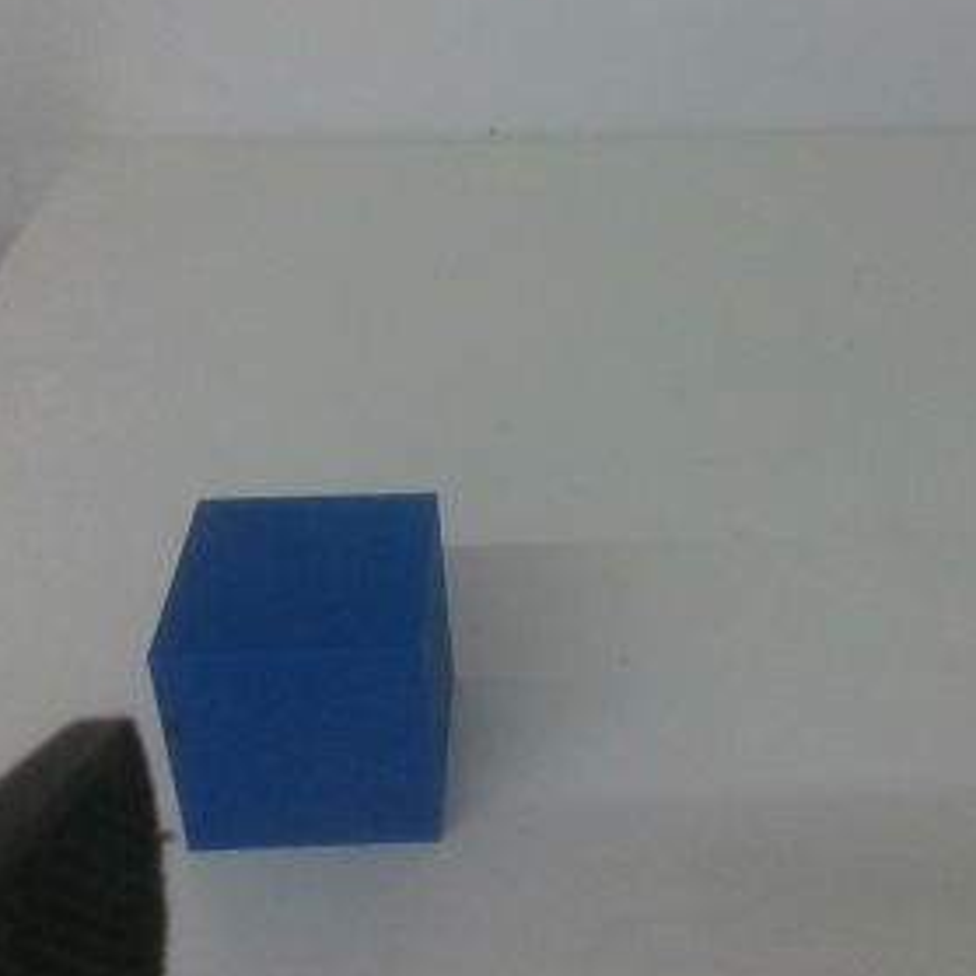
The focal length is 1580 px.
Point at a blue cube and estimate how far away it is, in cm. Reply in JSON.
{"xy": [306, 669], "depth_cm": 29.8}
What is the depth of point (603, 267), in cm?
53.7
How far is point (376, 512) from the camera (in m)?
0.33
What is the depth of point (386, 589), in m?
0.31
